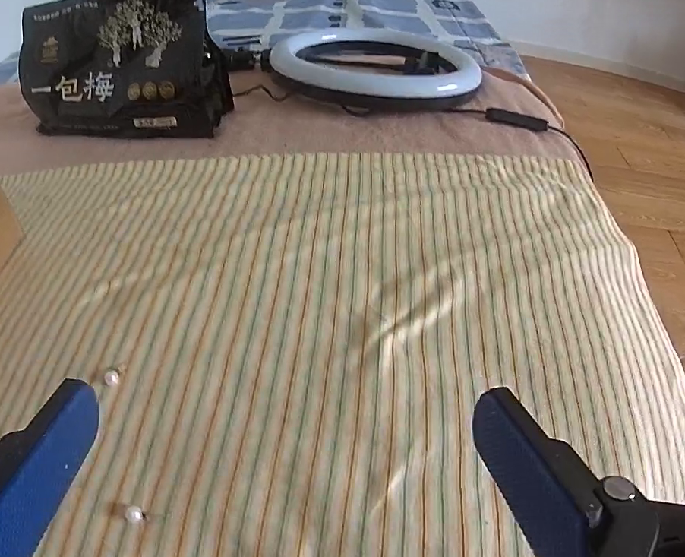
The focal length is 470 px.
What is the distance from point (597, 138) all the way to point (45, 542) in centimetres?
138.4

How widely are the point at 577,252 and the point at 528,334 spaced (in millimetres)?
89

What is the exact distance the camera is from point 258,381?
0.246m

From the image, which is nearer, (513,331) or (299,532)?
(299,532)

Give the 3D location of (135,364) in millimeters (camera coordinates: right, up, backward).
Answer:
(-117, -51, -247)

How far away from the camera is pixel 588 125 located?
1.171 metres

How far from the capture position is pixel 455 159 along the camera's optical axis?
1.291 feet

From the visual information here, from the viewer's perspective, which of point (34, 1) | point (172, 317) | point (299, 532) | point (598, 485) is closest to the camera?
point (598, 485)

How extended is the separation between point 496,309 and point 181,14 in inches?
14.23

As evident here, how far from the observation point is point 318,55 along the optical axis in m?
0.552

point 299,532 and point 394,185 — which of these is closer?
point 299,532

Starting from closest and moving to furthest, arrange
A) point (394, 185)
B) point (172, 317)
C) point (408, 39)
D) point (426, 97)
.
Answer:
point (172, 317) < point (394, 185) < point (426, 97) < point (408, 39)

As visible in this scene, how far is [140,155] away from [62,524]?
1.105 ft

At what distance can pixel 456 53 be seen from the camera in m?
0.530

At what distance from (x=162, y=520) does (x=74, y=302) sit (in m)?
0.161

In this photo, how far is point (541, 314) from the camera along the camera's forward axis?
0.281m

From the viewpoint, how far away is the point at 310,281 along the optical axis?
0.295 metres

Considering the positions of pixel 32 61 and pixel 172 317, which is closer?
pixel 172 317

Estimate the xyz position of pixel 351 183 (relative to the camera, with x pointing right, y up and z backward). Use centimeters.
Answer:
(0.8, 7.5, -36.5)

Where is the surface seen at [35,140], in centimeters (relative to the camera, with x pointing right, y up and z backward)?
(-34.5, 15.5, -43.0)

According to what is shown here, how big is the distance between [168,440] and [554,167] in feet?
1.244

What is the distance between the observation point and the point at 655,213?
90.8 cm

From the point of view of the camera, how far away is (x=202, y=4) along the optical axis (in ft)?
1.151
